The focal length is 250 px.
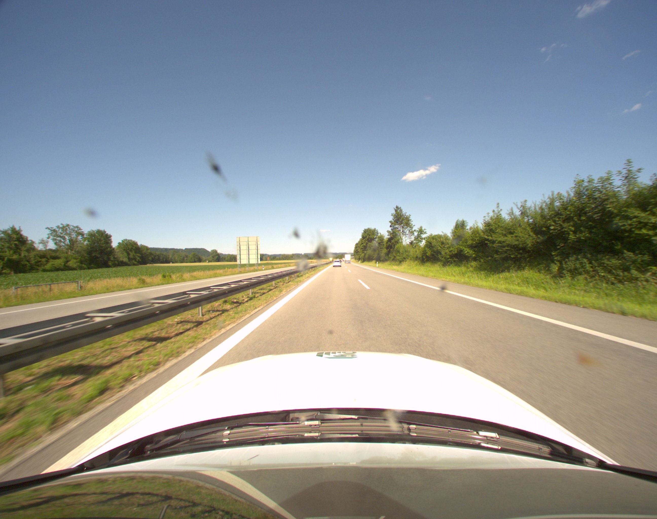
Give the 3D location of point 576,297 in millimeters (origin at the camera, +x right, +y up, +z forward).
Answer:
(8321, -1325, 8413)

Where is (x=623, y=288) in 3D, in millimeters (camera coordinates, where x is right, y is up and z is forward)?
(10884, -1119, 9226)

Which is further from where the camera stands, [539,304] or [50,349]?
[539,304]

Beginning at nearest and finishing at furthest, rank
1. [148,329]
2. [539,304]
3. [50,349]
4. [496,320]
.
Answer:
[50,349]
[148,329]
[496,320]
[539,304]

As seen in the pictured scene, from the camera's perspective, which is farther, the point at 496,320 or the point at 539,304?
the point at 539,304

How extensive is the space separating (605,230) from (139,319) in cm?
1665

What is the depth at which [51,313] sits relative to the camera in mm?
8906

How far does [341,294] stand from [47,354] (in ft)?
29.4

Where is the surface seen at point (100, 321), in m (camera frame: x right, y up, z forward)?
(-3.91, -1.06, 4.13)

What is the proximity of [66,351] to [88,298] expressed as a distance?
14.7 m

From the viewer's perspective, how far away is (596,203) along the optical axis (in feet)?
36.7

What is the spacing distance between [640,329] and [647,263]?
646 cm

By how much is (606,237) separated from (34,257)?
12265 cm

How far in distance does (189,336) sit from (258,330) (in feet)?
4.48

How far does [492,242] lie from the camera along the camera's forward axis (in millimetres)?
18561

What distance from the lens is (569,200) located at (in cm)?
1277

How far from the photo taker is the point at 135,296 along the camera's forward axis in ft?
43.6

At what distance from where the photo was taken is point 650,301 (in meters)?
8.09

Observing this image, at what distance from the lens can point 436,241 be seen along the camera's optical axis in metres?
29.8

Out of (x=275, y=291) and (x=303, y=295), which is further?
(x=275, y=291)

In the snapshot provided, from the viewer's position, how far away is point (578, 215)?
39.1 ft

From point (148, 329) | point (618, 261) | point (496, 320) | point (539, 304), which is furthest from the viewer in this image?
point (618, 261)

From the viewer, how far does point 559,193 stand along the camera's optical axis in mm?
14250
